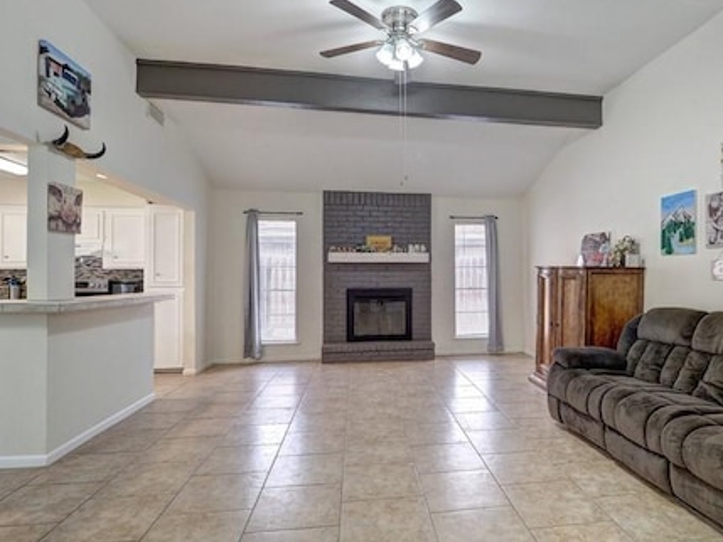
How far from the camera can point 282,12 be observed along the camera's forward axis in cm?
343

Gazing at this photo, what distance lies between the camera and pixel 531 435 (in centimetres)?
334

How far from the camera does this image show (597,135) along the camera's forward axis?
4.78 meters

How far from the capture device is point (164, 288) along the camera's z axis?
6.18 metres

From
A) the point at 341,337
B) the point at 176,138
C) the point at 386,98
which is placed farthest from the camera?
the point at 341,337

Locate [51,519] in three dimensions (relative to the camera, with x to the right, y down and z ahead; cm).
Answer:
(-156, 128, 259)

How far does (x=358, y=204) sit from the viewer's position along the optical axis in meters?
7.00

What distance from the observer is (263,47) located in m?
4.03

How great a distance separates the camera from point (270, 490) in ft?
9.00

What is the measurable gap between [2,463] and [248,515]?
6.20 feet

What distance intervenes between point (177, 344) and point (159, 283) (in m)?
0.82

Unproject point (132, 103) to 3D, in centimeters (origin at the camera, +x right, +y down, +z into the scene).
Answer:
(-202, -152, 447)

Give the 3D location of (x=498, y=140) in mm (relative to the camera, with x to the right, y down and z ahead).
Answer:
(1833, -1729, 5705)

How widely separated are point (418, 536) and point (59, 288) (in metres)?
2.93

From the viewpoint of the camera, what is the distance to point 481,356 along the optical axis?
6.86 metres

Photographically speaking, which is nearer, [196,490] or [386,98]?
[196,490]

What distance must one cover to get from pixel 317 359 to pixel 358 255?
1.71 m

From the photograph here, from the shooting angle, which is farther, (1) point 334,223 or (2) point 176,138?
(1) point 334,223

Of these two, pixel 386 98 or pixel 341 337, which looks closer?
pixel 386 98

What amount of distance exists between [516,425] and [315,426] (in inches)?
66.5

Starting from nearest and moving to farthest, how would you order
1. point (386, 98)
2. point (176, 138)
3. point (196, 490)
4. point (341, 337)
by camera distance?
point (196, 490) → point (386, 98) → point (176, 138) → point (341, 337)

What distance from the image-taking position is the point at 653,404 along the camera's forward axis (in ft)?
8.00

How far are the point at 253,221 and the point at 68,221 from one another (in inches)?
132
